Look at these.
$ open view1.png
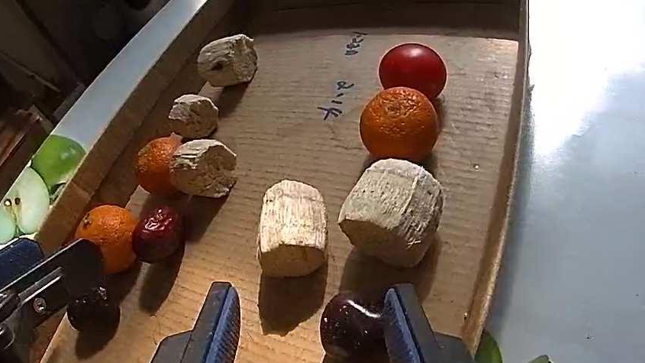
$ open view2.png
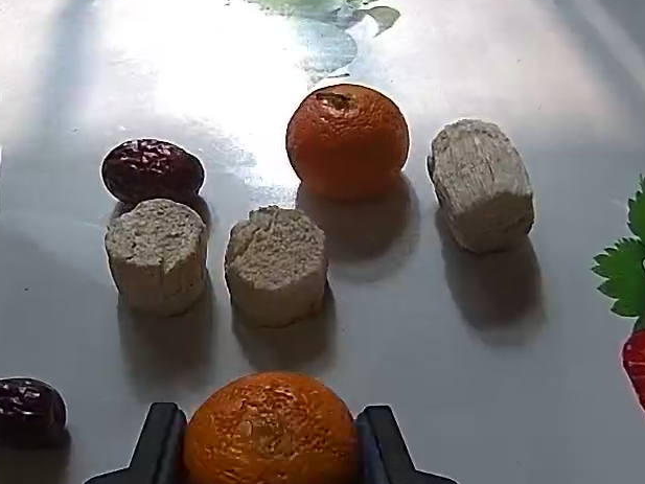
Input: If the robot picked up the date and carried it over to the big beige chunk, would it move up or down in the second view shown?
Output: Down.
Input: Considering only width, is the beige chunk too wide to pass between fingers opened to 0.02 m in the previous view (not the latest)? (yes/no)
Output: Yes.
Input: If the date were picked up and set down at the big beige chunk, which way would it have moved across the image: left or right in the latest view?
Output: Right.
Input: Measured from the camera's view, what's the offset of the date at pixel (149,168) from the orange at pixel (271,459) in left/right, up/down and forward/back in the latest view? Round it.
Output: 0.03 m left, 0.06 m up, 0.08 m forward.
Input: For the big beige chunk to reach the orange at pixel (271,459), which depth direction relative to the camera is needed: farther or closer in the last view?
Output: Closer.
